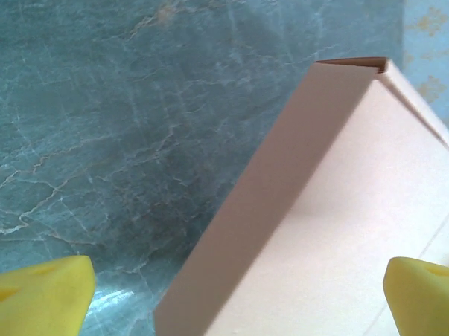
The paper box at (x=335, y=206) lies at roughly 11.5 cm from the camera.
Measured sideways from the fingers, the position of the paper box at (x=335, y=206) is 3.8 cm right.
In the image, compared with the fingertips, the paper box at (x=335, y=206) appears higher.
